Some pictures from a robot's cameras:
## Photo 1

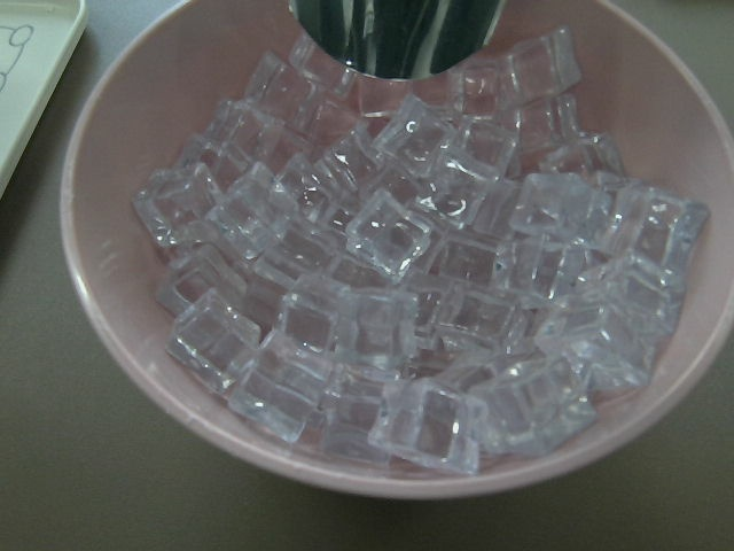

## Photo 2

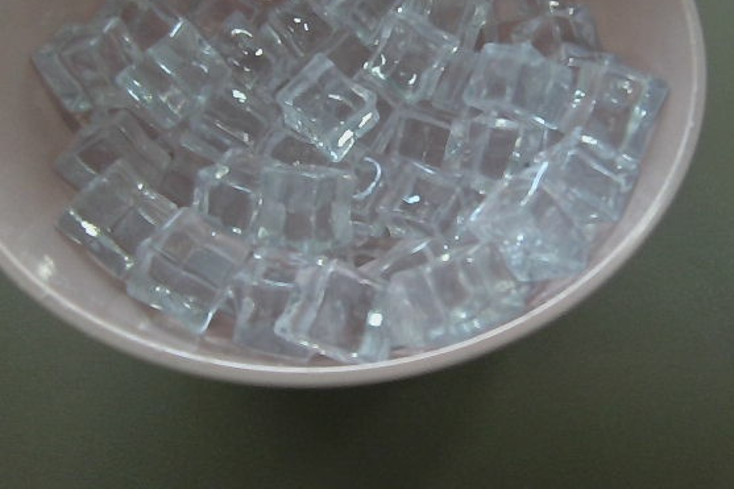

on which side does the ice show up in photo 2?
Left

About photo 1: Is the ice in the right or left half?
Left

